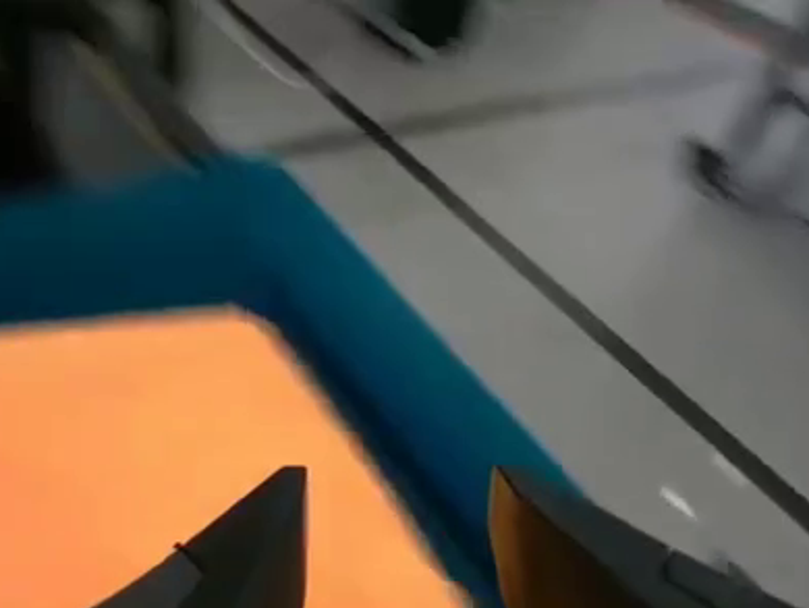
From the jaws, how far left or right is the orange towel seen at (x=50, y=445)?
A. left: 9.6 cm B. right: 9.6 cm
A
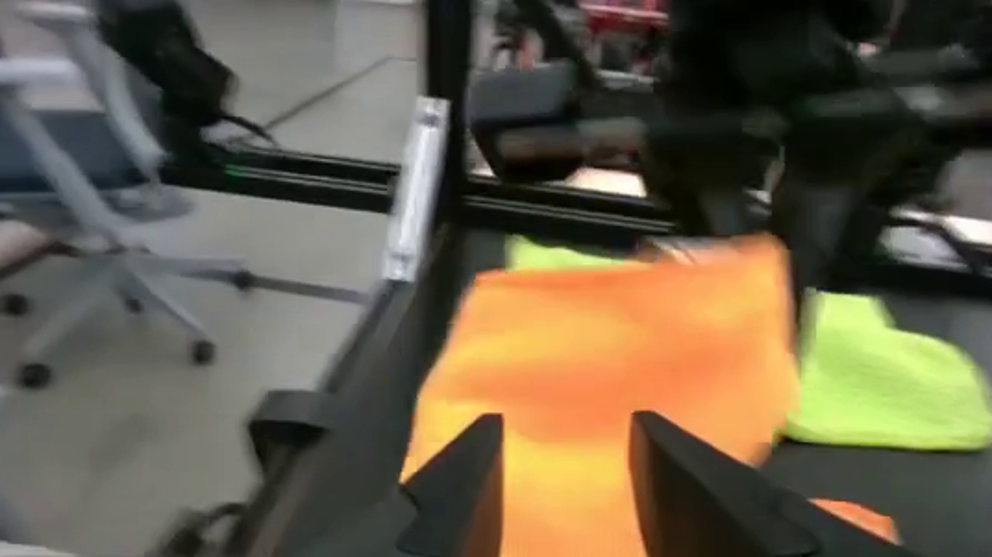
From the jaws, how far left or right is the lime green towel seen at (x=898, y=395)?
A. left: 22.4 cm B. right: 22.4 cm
B
